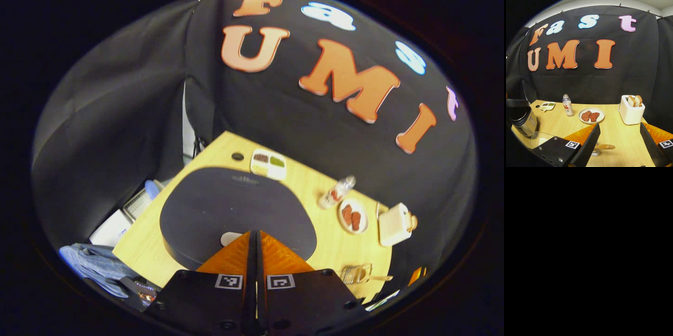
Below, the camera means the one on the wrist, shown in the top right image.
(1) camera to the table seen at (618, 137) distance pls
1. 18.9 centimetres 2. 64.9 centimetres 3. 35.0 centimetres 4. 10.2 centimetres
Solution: 3.
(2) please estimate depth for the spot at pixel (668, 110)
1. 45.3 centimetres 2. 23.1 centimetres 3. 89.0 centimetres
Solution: 1.
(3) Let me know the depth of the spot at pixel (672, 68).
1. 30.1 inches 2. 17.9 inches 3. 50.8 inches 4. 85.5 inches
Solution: 2.
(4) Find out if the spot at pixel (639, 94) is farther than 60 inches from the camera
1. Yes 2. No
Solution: 2.
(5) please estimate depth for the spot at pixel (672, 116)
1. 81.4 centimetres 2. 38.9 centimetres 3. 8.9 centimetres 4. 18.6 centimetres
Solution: 2.
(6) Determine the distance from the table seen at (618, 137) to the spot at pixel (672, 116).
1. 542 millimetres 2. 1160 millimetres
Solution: 1.
